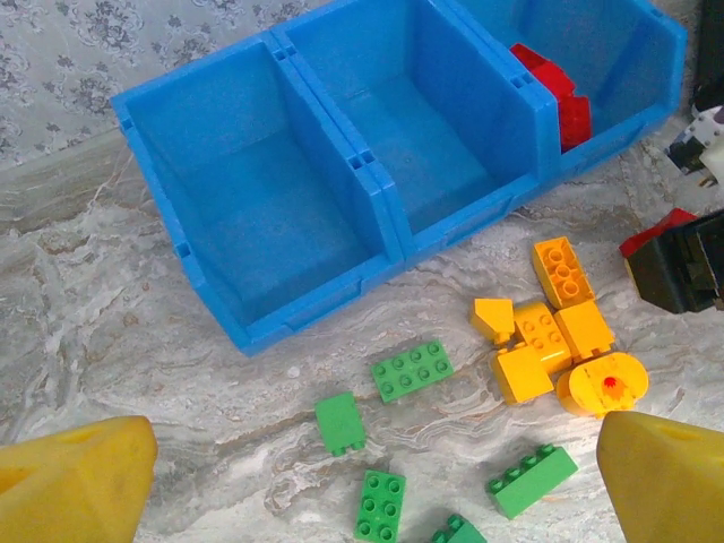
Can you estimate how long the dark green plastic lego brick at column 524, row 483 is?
Taking its longest dimension, the dark green plastic lego brick at column 524, row 483 measures about 0.064 m.
